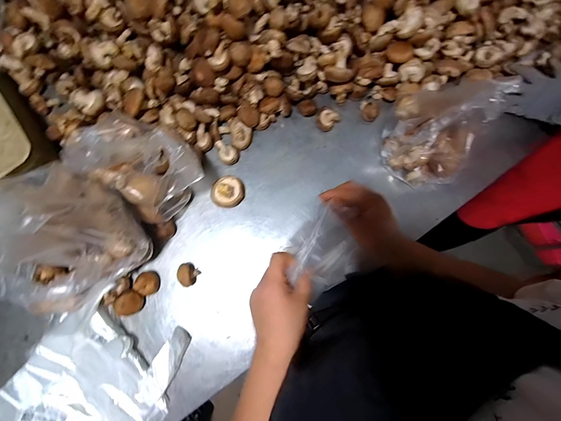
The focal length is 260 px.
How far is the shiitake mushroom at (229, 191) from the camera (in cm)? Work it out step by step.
Opposite edges: (210, 192), (245, 192)
Real span ~ 6.8 cm
Span in the image = 245 - 210 = 35 px
Distance from the camera = focal length * real span / span in the image = 260 * 6.8 / 35 = 50.5 cm
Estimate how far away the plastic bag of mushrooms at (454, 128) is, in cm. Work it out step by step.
Opposite edges: (491, 79), (412, 185)
Real span ~ 23.8 cm
Span in the image = sqrt((491 - 412)**2 + (185 - 79)**2) = 132 px
Distance from the camera = focal length * real span / span in the image = 260 * 23.8 / 132 = 46.9 cm
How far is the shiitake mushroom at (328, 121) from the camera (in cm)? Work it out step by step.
Opposite edges: (336, 111), (319, 129)
Real span ~ 5.2 cm
Span in the image = sqrt((336 - 319)**2 + (129 - 111)**2) = 25 px
Distance from the camera = focal length * real span / span in the image = 260 * 5.2 / 25 = 54.1 cm
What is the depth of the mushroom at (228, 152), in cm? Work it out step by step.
Opposite edges: (214, 144), (237, 161)
Real span ~ 5.9 cm
Span in the image = sqrt((237 - 214)**2 + (161 - 144)**2) = 29 px
Distance from the camera = focal length * real span / span in the image = 260 * 5.9 / 29 = 52.9 cm
